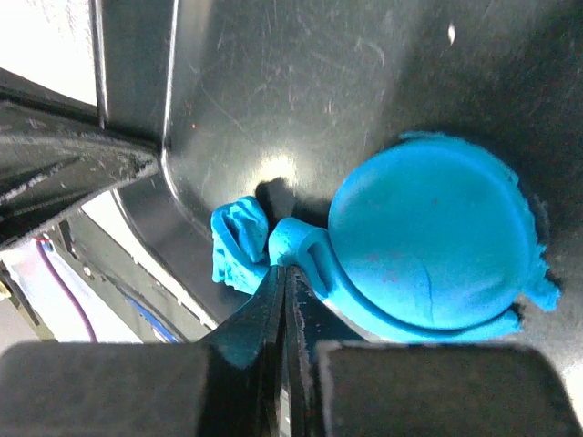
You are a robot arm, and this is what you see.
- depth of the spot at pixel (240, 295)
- 188 mm
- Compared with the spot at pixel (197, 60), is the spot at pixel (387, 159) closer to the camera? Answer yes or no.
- Yes
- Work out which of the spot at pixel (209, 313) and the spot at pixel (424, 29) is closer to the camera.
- The spot at pixel (424, 29)
